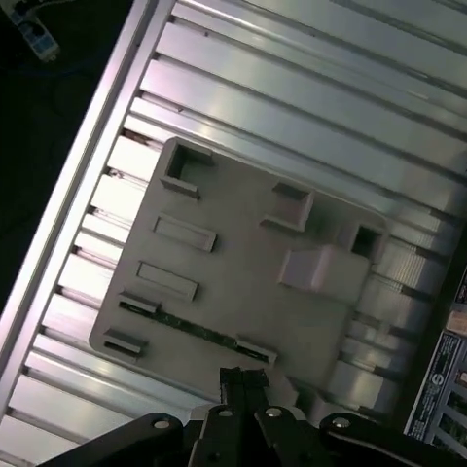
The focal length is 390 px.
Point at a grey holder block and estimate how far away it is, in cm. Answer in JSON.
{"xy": [179, 231], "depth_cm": 34.2}
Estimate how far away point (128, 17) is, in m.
0.365
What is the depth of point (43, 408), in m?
0.349
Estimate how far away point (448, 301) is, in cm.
34.2
